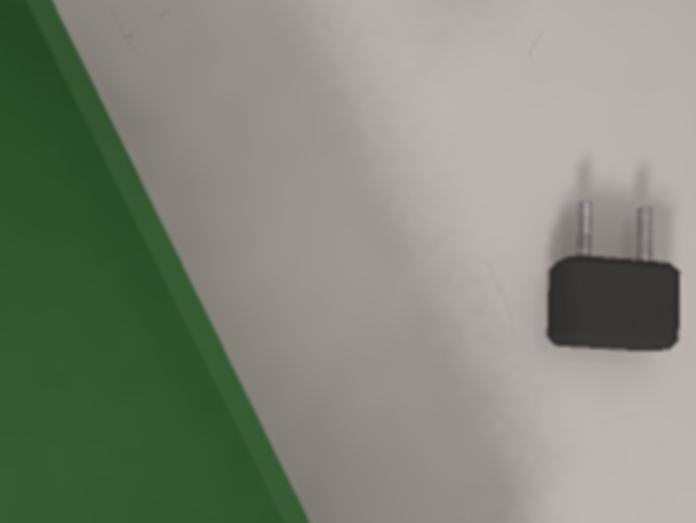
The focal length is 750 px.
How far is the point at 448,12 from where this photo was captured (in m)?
0.24

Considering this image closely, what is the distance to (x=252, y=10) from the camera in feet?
0.75

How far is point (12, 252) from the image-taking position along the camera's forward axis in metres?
0.20

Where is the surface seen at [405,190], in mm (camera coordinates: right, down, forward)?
(17, -20, 224)

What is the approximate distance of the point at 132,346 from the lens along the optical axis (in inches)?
8.00

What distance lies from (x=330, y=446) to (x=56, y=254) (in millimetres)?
90

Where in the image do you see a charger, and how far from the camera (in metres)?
(614, 294), 0.207 metres

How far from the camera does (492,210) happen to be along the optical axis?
0.745 feet

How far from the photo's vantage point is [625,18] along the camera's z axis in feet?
0.80

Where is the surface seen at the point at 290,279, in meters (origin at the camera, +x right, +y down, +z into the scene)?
(-0.016, 0.005, 0.215)

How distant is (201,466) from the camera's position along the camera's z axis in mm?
200

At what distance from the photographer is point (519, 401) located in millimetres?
217
